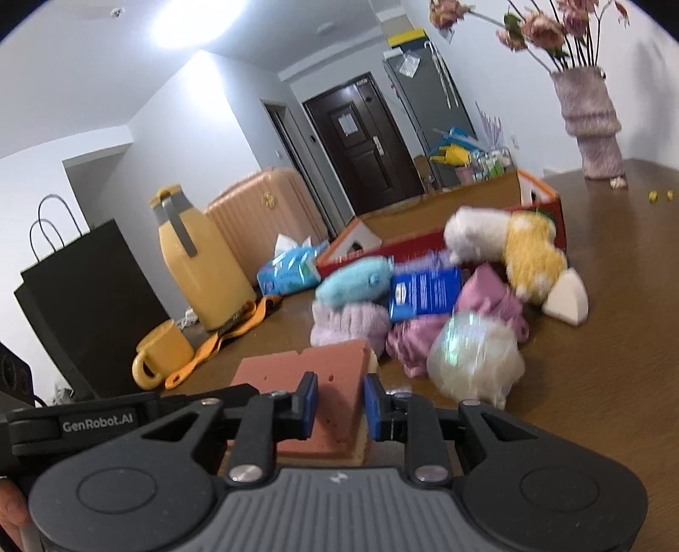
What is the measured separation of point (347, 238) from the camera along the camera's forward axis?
52.6cm

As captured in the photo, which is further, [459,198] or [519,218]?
[459,198]

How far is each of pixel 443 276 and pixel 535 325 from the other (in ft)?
0.341

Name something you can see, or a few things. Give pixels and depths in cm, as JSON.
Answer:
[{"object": "white wedge sponge", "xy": [567, 299], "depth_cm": 21.5}, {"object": "purple satin scrunchie", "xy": [492, 306], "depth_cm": 23.0}, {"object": "white-and-yellow plush toy", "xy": [509, 246], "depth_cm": 26.6}]

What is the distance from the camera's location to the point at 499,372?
174 mm

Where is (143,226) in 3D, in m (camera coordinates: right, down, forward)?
(-2.437, -0.982, 3.253)

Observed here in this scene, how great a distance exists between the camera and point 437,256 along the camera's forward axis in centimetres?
34.4

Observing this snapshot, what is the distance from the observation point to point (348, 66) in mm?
3715

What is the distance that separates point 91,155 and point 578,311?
12.729 ft

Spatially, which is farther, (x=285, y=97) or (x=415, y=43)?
(x=285, y=97)

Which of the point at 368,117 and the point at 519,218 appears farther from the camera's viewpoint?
the point at 368,117

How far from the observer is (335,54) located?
3.496 meters

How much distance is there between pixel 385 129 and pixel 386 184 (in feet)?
2.892

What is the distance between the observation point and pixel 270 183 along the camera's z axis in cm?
62.2

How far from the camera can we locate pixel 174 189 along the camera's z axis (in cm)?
54.7

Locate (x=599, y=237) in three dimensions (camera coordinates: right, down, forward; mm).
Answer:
(330, -87, 294)

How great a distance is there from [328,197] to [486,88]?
9.339ft

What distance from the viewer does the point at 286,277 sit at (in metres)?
0.579
